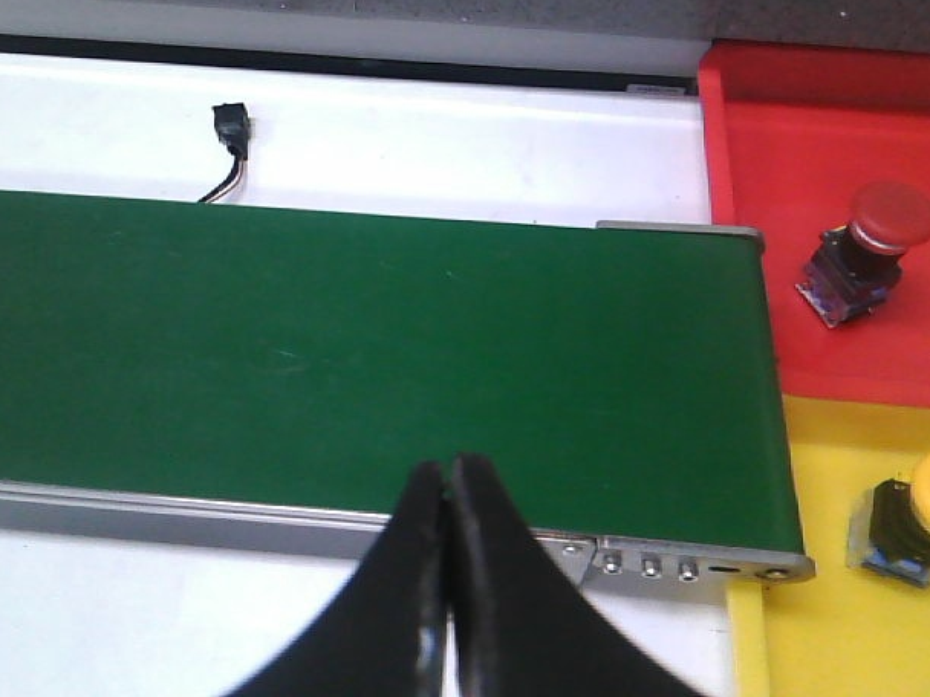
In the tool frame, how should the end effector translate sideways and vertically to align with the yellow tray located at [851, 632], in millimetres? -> Right 169 mm and down 172 mm
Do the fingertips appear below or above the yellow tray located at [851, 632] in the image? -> Above
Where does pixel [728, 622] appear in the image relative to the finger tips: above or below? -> Below
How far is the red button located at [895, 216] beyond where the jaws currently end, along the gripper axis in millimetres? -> Approximately 247 mm
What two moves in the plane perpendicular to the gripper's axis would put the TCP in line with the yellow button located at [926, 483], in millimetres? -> Right 176 mm and down 90 mm
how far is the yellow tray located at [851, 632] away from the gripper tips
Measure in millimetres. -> Approximately 290 mm
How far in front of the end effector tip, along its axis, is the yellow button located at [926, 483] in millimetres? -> Approximately 149 mm
